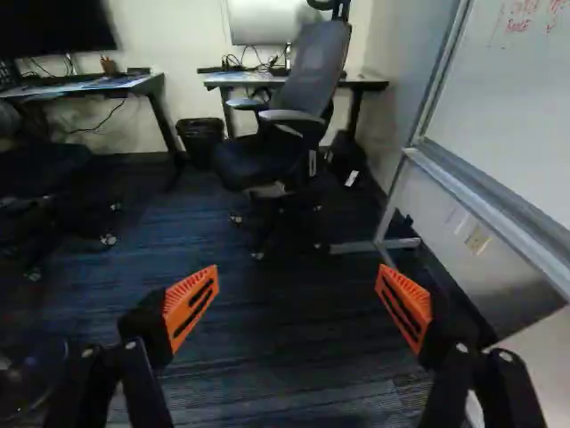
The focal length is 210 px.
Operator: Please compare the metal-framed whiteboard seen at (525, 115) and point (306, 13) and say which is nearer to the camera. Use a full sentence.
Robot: Comparing the metal-framed whiteboard seen at (525, 115) and point (306, 13), the smaller distance from the camera belongs to the metal-framed whiteboard seen at (525, 115).
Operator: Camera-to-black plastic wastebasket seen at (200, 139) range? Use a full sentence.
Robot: The camera is separated from the black plastic wastebasket seen at (200, 139) by 72.5 inches.
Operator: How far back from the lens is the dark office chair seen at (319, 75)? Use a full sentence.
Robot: The range from the camera to the dark office chair seen at (319, 75) is 35.4 inches.
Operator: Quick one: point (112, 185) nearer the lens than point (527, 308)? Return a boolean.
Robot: False
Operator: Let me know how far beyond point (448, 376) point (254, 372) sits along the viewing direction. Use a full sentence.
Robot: Relative to point (448, 376), point (254, 372) is further back by 29.2 inches.
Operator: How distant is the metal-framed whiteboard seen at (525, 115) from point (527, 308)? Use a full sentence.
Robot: distance from point (527, 308) to the metal-framed whiteboard seen at (525, 115) is roughly 25.9 inches
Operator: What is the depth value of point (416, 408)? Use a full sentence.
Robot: Seen from the camera, point (416, 408) lies at a depth of 29.6 inches.
